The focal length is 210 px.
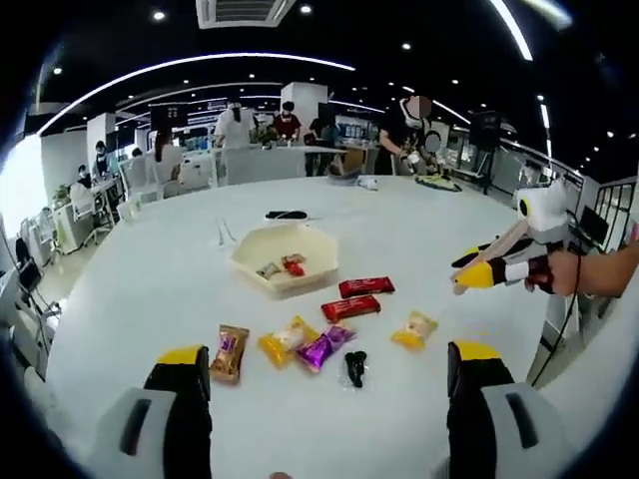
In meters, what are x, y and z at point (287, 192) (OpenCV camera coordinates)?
(-0.159, -0.233, 0.853)

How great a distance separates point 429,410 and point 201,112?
277.50 inches

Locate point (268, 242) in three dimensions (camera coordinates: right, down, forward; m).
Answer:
(-0.128, -0.011, 0.463)

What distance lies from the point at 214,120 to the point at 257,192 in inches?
237.30

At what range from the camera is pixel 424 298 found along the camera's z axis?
0.343 meters

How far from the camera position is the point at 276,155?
107.4 centimetres

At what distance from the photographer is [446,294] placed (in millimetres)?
352

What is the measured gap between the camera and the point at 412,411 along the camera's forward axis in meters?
0.173

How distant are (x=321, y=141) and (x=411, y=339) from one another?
4.171 metres

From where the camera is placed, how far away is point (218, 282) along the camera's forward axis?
0.349 meters

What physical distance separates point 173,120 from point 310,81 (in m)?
4.250

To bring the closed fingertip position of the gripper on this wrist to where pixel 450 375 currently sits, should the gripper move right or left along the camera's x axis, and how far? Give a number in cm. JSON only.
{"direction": "right", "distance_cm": 6.5}

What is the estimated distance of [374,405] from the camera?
0.608 ft

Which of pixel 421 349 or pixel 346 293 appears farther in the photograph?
pixel 346 293

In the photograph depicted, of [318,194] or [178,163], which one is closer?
[318,194]

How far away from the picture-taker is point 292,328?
0.859 feet

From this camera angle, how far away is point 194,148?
475.5 centimetres

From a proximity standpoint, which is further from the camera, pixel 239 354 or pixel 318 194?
pixel 318 194

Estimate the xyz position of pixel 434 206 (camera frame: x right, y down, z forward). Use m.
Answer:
(0.496, -0.189, 0.850)

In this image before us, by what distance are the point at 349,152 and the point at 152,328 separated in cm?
480.9

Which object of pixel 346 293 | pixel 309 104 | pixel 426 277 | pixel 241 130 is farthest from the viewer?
pixel 309 104

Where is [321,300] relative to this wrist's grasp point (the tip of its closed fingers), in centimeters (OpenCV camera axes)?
(-0.2, 3.5, 21.0)

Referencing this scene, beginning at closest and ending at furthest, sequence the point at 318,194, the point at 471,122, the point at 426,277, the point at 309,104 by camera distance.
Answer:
the point at 426,277
the point at 318,194
the point at 471,122
the point at 309,104

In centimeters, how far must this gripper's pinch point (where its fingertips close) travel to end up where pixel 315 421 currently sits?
14.2

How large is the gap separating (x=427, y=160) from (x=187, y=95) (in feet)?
21.312

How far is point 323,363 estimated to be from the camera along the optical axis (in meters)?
0.235

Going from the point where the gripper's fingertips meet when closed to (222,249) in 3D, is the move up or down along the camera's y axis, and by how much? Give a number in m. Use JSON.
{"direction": "up", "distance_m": 0.045}
